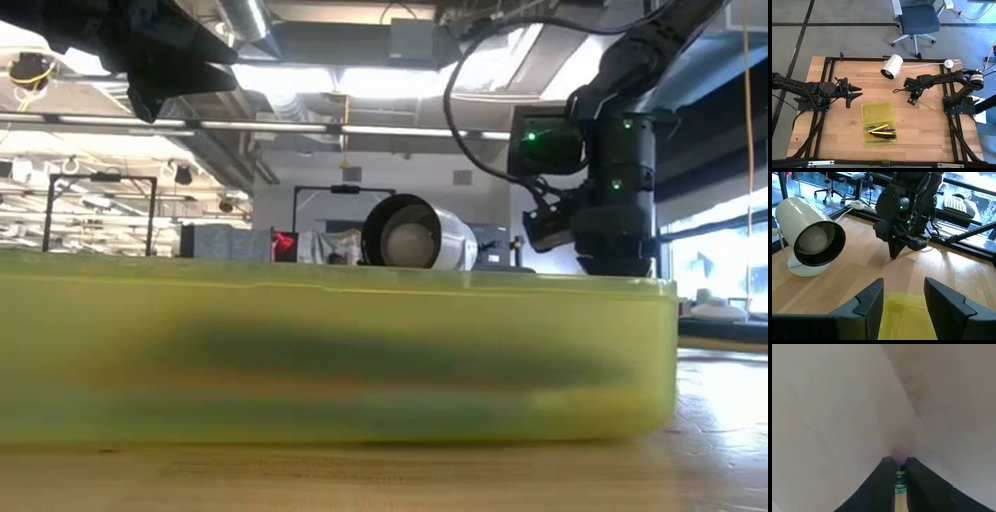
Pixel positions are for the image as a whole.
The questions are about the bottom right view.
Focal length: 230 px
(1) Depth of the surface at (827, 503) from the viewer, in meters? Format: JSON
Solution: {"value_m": 0.122}
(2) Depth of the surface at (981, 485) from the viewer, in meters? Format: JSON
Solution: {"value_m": 0.111}
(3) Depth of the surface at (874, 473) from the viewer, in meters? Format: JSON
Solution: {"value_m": 0.086}
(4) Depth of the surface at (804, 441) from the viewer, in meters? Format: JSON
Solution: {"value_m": 0.115}
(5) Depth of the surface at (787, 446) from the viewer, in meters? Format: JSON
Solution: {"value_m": 0.116}
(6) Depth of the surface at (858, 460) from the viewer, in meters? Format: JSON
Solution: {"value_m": 0.114}
